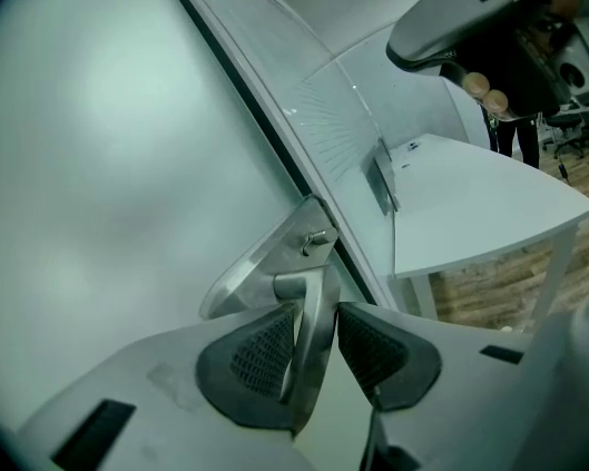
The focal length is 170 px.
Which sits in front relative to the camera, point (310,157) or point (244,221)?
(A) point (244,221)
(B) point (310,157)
(A) point (244,221)
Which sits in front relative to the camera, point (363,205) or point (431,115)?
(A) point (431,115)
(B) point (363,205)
(B) point (363,205)
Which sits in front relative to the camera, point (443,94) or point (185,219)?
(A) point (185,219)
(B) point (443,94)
(A) point (185,219)
